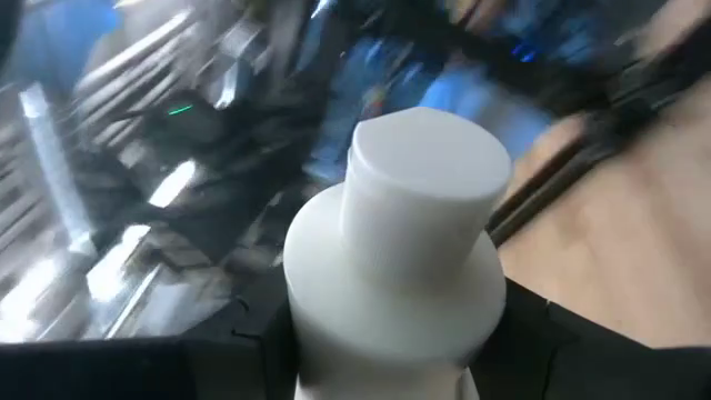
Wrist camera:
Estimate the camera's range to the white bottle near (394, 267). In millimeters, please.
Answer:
65
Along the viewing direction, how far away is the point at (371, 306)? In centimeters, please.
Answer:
6.7
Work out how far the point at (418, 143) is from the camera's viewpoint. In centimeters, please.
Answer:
6.5
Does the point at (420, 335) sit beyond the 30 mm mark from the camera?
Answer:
yes
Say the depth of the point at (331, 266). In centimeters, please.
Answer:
7.2
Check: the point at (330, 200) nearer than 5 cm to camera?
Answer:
no
